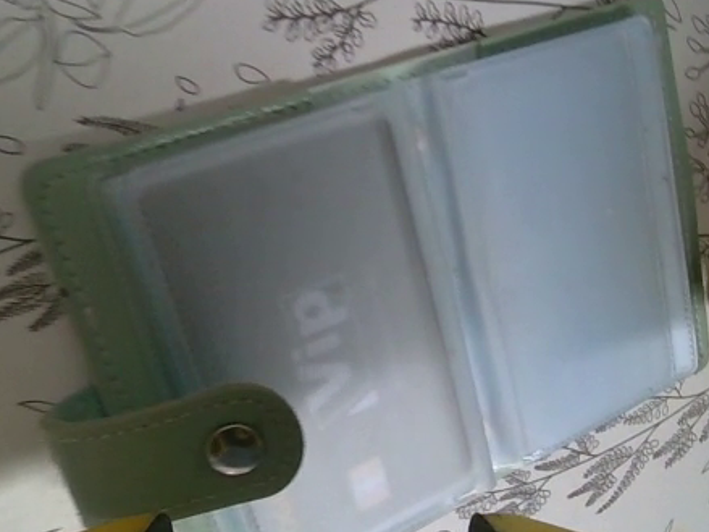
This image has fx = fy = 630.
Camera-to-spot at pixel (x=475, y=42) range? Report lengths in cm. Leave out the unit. 15.0
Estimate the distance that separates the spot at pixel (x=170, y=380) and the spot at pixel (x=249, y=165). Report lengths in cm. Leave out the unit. 4.4
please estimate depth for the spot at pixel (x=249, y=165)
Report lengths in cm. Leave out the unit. 12.2
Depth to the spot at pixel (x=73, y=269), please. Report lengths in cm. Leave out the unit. 10.9
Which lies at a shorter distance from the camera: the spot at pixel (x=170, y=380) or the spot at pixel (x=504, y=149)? spot at pixel (x=170, y=380)
